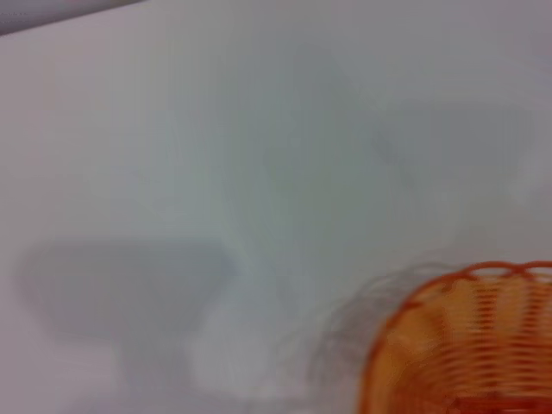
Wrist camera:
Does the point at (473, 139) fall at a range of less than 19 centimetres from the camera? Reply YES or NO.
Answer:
NO
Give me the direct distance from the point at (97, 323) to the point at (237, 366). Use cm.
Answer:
7.2 centimetres
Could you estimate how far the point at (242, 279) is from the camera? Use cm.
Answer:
27.9 centimetres
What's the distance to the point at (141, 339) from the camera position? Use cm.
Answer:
25.9 centimetres
